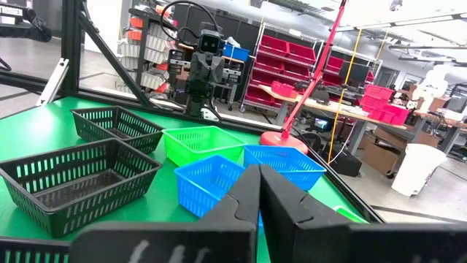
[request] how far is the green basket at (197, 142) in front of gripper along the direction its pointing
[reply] 16.0 inches.
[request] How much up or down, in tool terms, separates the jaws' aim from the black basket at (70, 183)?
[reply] 5.0 inches down.
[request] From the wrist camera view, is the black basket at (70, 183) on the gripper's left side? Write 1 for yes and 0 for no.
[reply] 1
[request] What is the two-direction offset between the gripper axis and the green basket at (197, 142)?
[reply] 3.9 inches to the left and 6.1 inches down.
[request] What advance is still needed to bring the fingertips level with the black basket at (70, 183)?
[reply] 7.5 inches.
